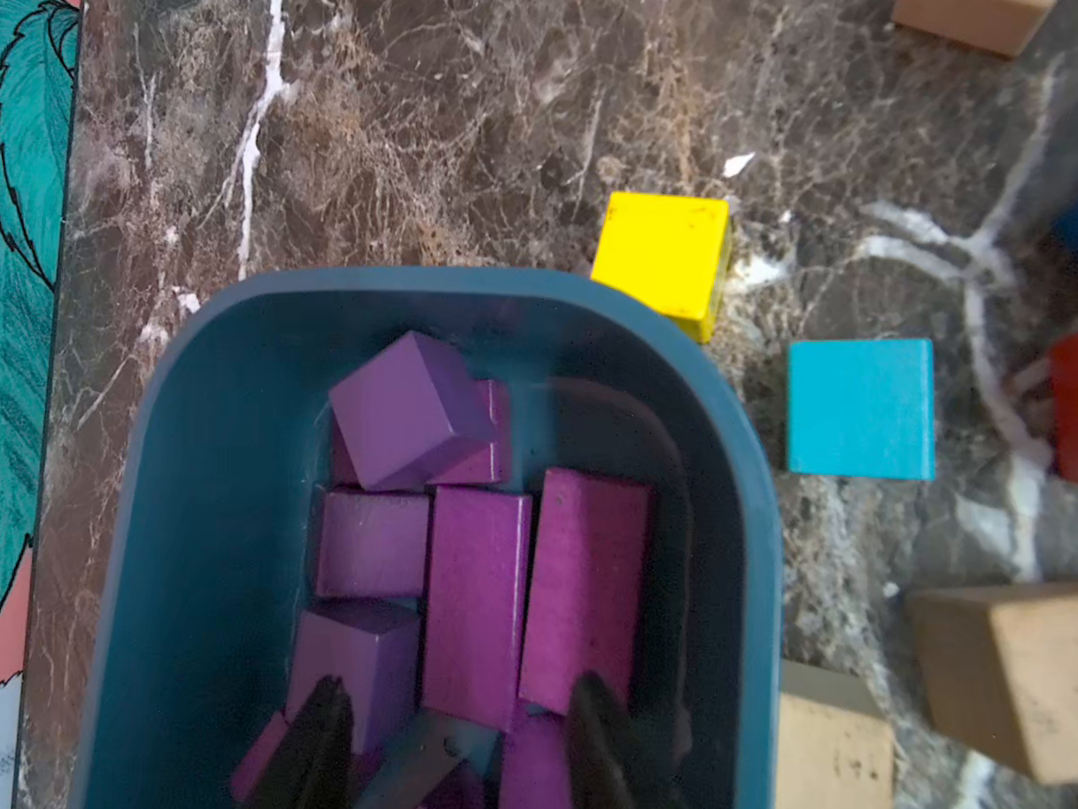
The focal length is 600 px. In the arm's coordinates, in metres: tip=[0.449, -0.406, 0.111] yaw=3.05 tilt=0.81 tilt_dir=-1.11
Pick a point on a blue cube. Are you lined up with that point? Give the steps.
Blue cube: at (857, 385)
Where the gripper would land if lowered straight down: (590, 619)
Gap right in the image ≈ 0.065 m
Gap up in the image ≈ 0.054 m
Image right, in the arm's axes = (cos(yaw), sin(yaw)) = (cos(3.05), sin(3.05)) = (-0.996, 0.091)
Image up, in the arm's axes = (-sin(yaw), cos(yaw)) = (-0.091, -0.996)
Move = gap right · image right + gap up · image up = 0.065 · (-0.996, 0.091) + 0.054 · (-0.091, -0.996) = (-0.070, -0.048) m
Target = tip + move = (0.449, -0.406) + (-0.070, -0.048) = (0.379, -0.454) m
Length of the move = √((-0.070)² + (-0.048)²) = 0.085 m
Lined up (within 0.02 m)? 0.085 ≥ 0.02, so no
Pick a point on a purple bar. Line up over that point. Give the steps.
Purple bar: at (480, 540)
Where the gripper would land if lowered straight down: (590, 619)
Gap right in the image ≈ -0.031 m
Gap up in the image ≈ 0.018 m
Image right, in the arm's axes = (cos(yaw), sin(yaw)) = (cos(3.05), sin(3.05)) = (-0.996, 0.091)
Image up, in the arm's axes = (-sin(yaw), cos(yaw)) = (-0.091, -0.996)
Move = gap right · image right + gap up · image up = -0.031 · (-0.996, 0.091) + 0.018 · (-0.091, -0.996) = (0.029, -0.021) m
Target = tip + move = (0.449, -0.406) + (0.029, -0.021) = (0.478, -0.427) m
Length of the move = √(0.029² + (-0.021)²) = 0.036 m
Lined up before the move (within 0.02 m)? 0.036 ≥ 0.02, so no
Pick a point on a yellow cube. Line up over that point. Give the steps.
Yellow cube: at (663, 247)
Where the gripper would land if lowered straight down: (590, 619)
Gap right in the image ≈ 0.027 m
Gap up in the image ≈ 0.087 m
Image right, in the arm's axes = (cos(yaw), sin(yaw)) = (cos(3.05), sin(3.05)) = (-0.996, 0.091)
Image up, in the arm's axes = (-sin(yaw), cos(yaw)) = (-0.091, -0.996)
Move = gap right · image right + gap up · image up = 0.027 · (-0.996, 0.091) + 0.087 · (-0.091, -0.996) = (-0.035, -0.084) m
Target = tip + move = (0.449, -0.406) + (-0.035, -0.084) = (0.414, -0.490) m
Length of the move = √((-0.035)² + (-0.084)²) = 0.091 m
Lined up before the move (within 0.02 m)? 0.091 ≥ 0.02, so no
